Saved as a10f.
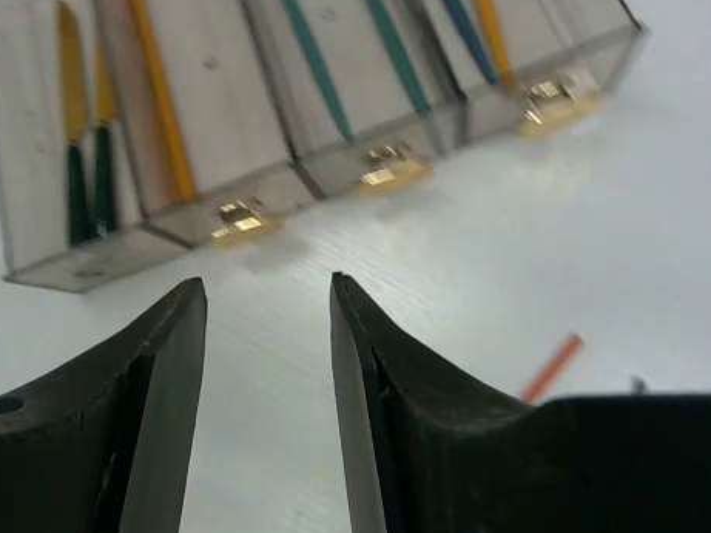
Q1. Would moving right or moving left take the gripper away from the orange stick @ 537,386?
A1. left

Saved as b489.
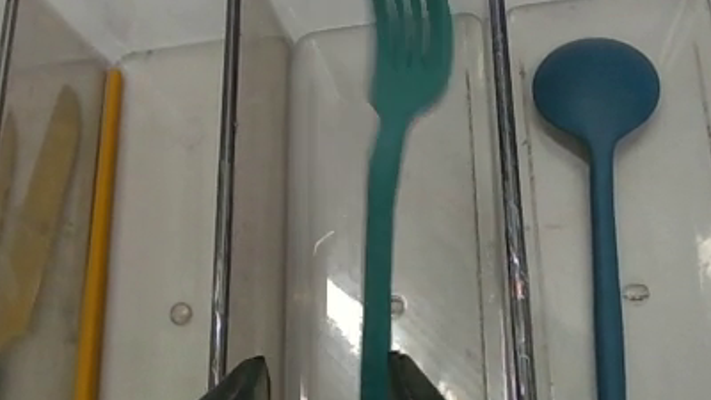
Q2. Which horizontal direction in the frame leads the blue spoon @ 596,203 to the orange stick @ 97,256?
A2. left

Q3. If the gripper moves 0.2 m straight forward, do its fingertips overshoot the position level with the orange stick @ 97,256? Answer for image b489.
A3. yep

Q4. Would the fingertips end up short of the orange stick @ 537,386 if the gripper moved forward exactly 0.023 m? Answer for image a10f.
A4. yep

